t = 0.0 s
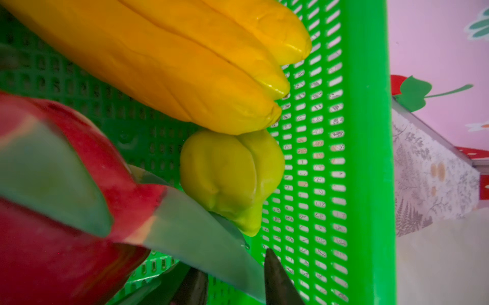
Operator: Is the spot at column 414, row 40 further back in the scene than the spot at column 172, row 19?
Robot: Yes.
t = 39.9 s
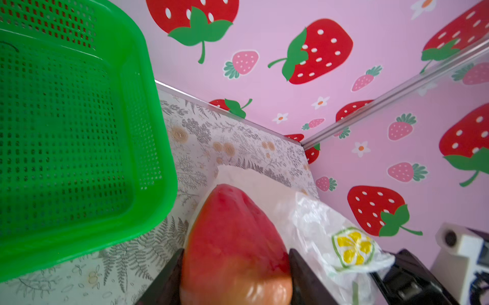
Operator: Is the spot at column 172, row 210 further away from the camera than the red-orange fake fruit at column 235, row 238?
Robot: Yes.
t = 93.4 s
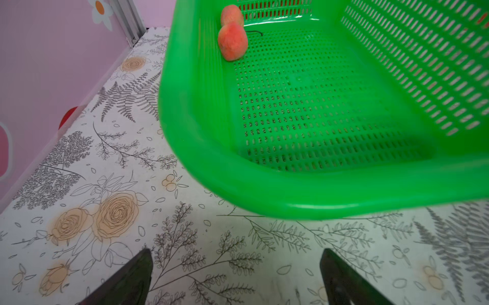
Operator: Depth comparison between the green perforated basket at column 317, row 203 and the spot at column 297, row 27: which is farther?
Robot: spot at column 297, row 27
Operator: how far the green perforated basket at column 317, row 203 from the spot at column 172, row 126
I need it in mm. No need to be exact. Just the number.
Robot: 63
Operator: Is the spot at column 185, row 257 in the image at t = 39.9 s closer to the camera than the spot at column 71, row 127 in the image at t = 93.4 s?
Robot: Yes.
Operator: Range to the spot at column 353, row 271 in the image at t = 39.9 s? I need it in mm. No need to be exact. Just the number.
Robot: 232
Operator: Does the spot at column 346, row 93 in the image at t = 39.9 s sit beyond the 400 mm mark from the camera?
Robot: Yes.
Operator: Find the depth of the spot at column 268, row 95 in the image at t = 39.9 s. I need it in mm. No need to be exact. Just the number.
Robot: 554
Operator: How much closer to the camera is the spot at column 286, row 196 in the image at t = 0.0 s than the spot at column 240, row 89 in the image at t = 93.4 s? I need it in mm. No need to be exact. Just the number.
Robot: 101
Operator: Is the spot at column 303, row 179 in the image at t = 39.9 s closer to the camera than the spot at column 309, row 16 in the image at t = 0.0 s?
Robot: No.
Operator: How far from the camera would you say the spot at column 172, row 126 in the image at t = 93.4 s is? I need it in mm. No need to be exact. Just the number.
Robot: 73
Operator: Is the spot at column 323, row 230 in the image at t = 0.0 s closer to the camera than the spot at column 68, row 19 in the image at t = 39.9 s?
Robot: Yes.
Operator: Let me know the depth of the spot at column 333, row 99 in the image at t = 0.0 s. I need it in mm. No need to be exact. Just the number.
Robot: 99
